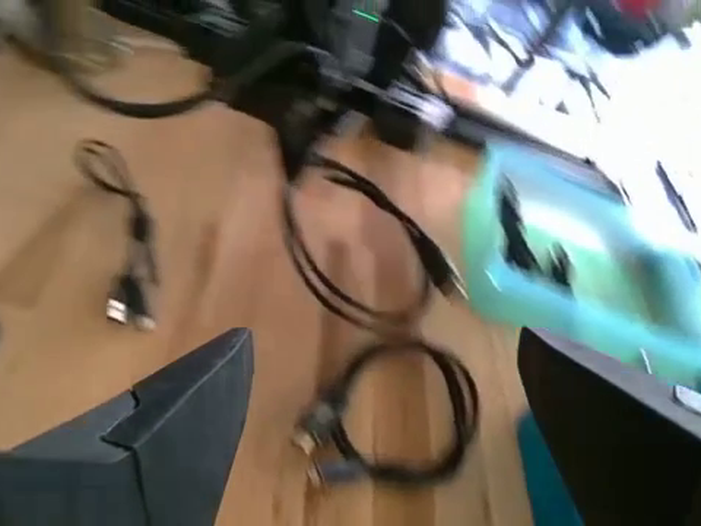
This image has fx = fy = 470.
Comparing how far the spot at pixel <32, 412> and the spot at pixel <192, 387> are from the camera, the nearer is the spot at pixel <192, 387>.
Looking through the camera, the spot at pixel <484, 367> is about 40cm away.
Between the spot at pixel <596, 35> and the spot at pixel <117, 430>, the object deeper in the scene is the spot at pixel <596, 35>.
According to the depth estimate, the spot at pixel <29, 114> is 38cm from the camera.
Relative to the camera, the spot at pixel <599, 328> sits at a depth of 41cm.
